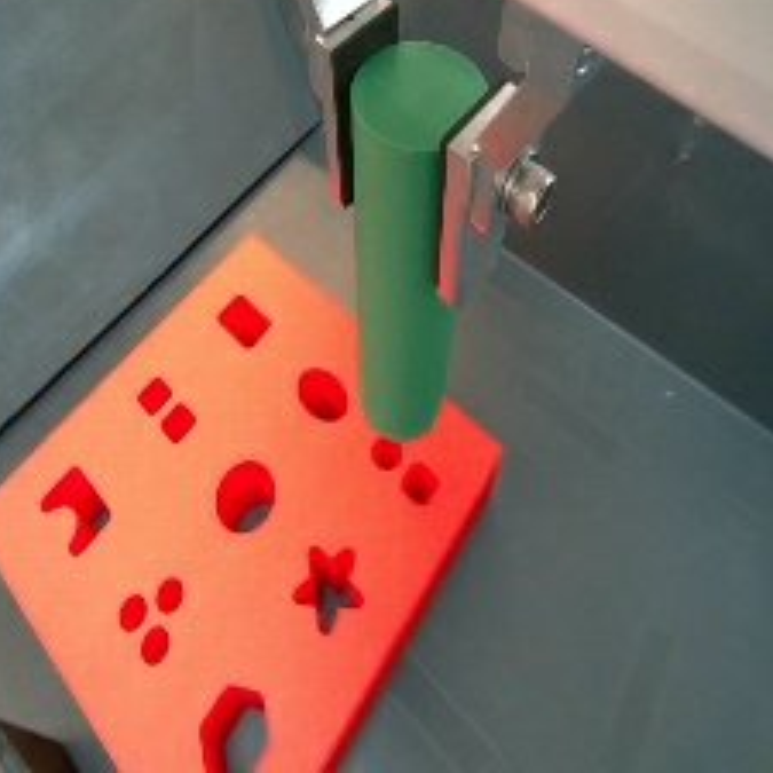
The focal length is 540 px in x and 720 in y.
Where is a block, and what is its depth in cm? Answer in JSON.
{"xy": [218, 541], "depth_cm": 30.6}
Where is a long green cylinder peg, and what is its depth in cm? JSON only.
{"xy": [407, 97], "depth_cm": 12.7}
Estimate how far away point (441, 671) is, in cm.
32.0
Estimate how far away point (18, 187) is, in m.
0.406
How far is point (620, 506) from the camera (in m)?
0.365
